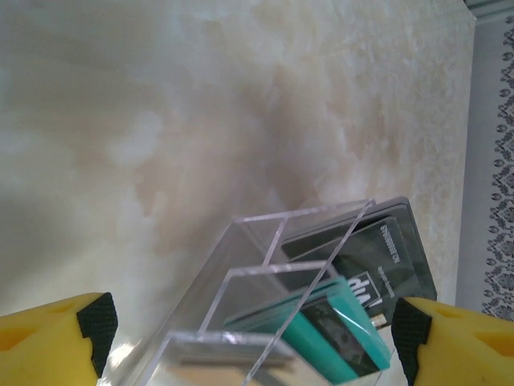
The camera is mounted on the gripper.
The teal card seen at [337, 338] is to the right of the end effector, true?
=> Yes.
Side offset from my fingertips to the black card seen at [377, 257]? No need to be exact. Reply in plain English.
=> Approximately 5 centimetres right.
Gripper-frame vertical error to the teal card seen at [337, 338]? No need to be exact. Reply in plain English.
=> Shift 5 centimetres down.
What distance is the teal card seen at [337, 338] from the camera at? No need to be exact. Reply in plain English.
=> 14 centimetres.
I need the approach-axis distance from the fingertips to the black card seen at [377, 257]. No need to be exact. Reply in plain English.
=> Looks like 4 centimetres.
